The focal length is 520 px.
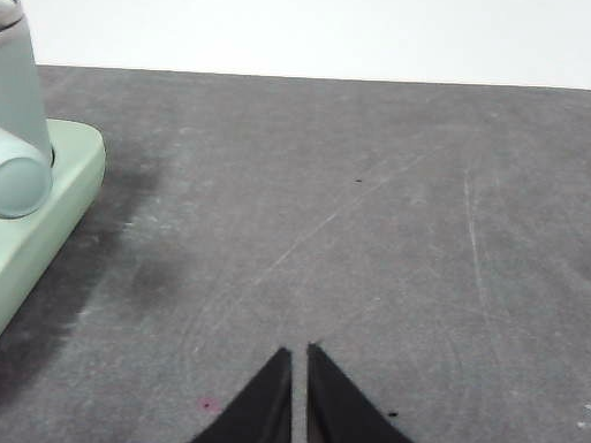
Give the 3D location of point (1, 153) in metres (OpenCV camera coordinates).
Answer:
(-0.109, -0.025, 0.196)

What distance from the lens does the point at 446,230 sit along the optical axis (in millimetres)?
392

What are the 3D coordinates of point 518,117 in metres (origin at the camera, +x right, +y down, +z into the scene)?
(0.259, -0.120, 0.609)

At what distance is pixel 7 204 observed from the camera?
0.656 ft

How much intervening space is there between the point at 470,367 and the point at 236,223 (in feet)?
0.630

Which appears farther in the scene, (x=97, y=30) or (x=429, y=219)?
(x=97, y=30)

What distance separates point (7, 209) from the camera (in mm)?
201

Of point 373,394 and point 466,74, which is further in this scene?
point 466,74

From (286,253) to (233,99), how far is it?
31.3 centimetres

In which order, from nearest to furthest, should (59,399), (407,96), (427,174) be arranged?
(59,399)
(427,174)
(407,96)

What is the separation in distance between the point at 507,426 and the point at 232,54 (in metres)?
0.570

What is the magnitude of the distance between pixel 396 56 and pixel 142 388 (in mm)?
557

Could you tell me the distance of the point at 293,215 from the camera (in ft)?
1.314

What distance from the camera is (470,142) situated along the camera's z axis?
540 millimetres

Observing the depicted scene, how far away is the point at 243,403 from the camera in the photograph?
9.2 centimetres

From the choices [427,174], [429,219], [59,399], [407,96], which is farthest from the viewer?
[407,96]

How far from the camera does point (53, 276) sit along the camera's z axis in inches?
12.73

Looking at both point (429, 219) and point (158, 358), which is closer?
point (158, 358)

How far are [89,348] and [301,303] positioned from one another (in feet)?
0.397

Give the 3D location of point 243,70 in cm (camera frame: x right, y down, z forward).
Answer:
(-6.8, -19.9, 69.4)

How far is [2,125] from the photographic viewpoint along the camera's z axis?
275 millimetres

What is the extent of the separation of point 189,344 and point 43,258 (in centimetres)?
9.3

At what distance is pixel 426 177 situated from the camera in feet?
1.532
